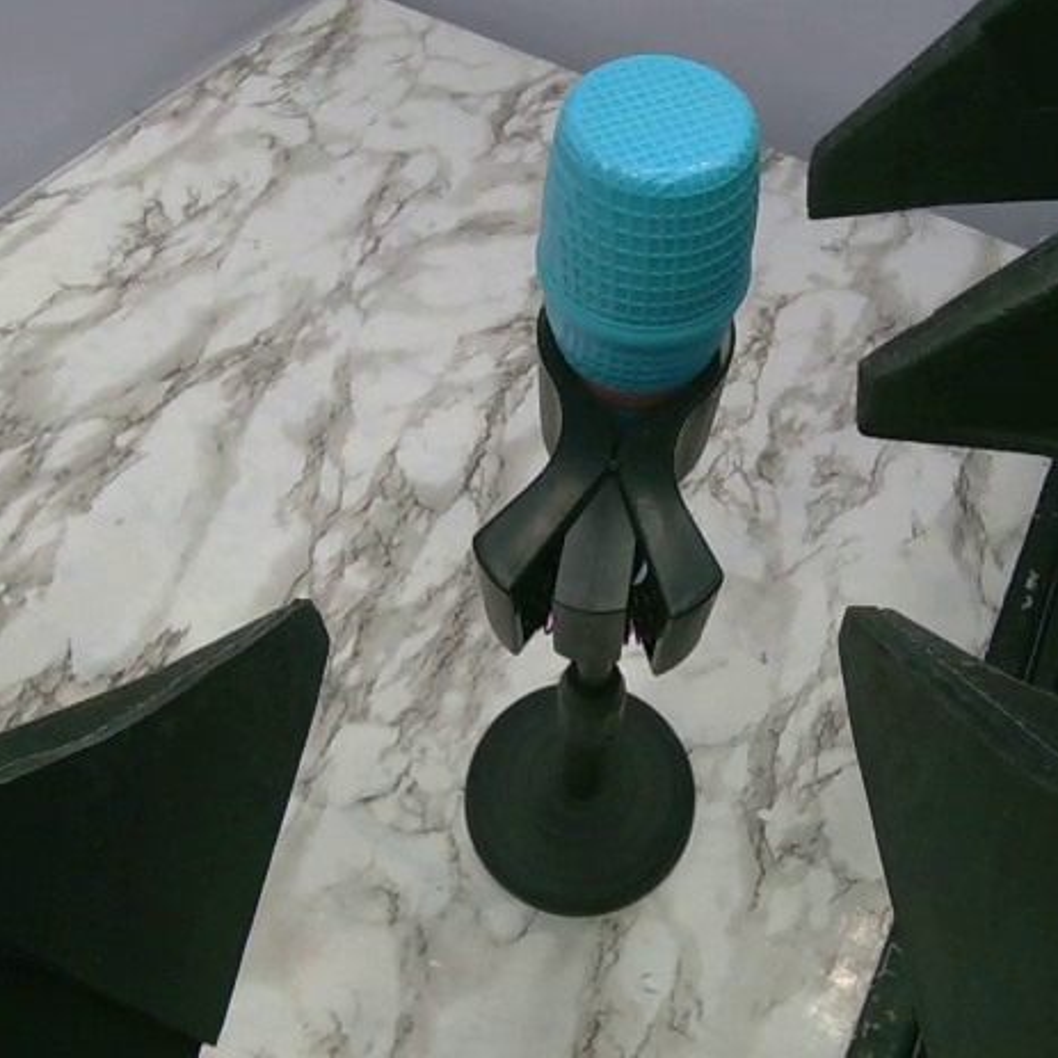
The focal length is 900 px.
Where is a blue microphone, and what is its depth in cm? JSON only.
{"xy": [652, 190], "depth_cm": 15.3}
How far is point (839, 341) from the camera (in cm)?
61.1
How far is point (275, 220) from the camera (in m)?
0.631
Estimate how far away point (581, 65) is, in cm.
78.4
